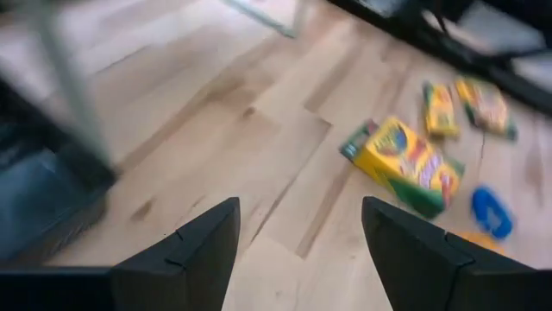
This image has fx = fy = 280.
Which direction, right or left, would a camera pan that heads toward the yellow-and-green crayon box located at (390, 152)? right
When adding a border on one side to centre the yellow crayon box located at (442, 125), which side is left without a border, left or right? left
If this image were displayed normally, would the yellow crayon box located at (442, 125) show up on the right or left half? right
